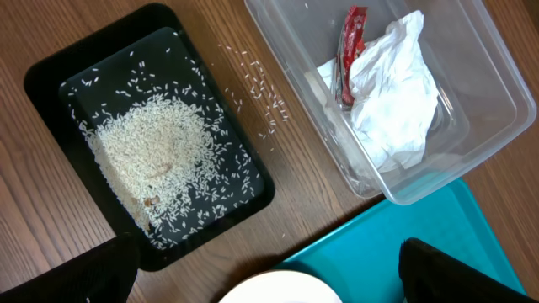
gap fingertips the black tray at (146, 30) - 34.1 centimeters
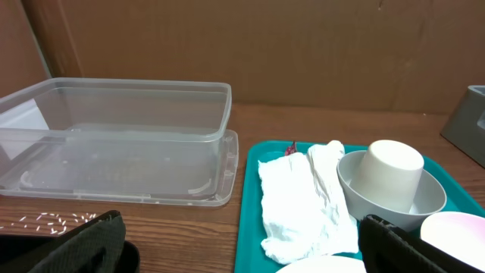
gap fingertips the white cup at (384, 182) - 23.5 centimeters
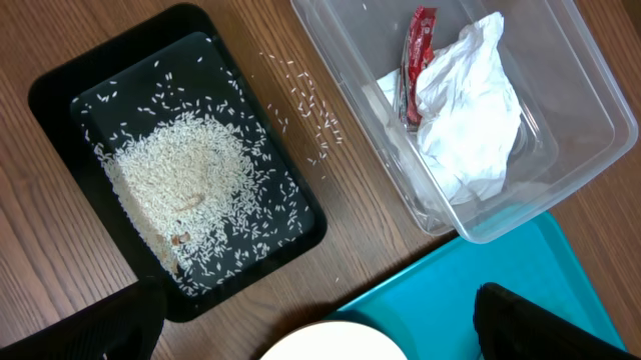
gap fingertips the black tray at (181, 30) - 33.7 centimeters
